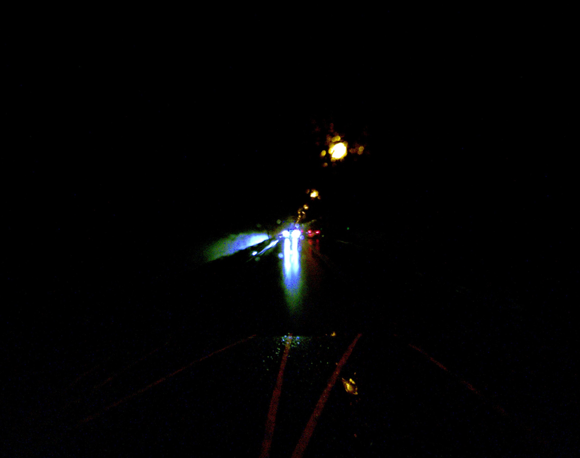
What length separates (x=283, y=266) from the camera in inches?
364

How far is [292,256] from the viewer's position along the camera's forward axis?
1214 centimetres

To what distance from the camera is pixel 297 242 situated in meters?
23.7

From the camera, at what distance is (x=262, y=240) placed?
72.6 feet

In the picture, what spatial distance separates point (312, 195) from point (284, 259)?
1013 centimetres

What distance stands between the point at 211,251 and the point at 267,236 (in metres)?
18.3

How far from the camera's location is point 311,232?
3200 cm

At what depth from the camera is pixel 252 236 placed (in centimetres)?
1777

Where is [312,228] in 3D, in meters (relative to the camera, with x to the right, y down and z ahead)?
(3.35, -0.39, 32.18)

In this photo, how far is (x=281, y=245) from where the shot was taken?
20.4 m

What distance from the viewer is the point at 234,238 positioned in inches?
487

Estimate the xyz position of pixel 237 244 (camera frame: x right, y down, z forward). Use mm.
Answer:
(-3423, 805, 12897)

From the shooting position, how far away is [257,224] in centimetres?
2056

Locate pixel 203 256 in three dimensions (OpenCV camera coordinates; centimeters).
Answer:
(-343, 98, 800)
